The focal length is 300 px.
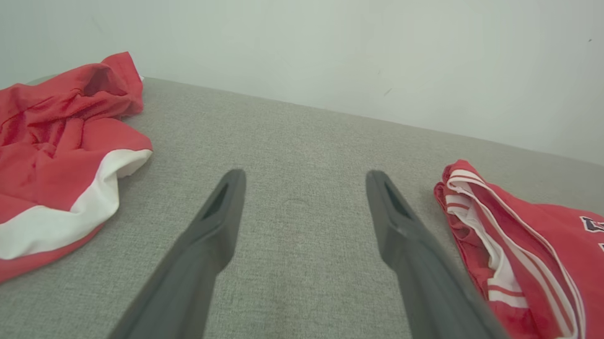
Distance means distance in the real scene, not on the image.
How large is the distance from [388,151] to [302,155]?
11.7 cm

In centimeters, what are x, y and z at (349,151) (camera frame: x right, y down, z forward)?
(5.4, -2.1, 34.2)

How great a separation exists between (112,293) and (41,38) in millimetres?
636

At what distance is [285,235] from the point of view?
224 mm

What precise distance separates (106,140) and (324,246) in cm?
19.5

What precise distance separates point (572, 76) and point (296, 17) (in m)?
0.61

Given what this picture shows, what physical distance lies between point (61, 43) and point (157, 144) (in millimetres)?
479

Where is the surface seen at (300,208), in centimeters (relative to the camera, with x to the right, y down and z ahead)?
(0.0, 3.2, 24.8)

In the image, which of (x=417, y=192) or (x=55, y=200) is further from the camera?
(x=417, y=192)

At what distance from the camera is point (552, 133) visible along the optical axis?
0.71m

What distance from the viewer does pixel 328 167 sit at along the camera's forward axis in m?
0.30

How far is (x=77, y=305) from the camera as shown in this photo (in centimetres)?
16.1

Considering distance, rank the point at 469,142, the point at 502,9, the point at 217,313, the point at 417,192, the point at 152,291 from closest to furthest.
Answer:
the point at 152,291 < the point at 217,313 < the point at 417,192 < the point at 469,142 < the point at 502,9

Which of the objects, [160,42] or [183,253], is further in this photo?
[160,42]

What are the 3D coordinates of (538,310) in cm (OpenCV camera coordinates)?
(15.7, 9.4, 19.5)

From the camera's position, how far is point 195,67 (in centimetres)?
59.1

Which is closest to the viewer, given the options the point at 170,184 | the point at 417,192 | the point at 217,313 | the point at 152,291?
the point at 152,291

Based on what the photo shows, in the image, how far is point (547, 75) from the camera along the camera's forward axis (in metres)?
0.63

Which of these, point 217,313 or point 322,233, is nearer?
point 217,313

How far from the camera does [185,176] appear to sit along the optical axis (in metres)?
0.25

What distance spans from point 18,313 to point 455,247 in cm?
29.7

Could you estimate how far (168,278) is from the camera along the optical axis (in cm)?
6.4

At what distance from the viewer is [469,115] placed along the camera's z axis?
2.214 ft
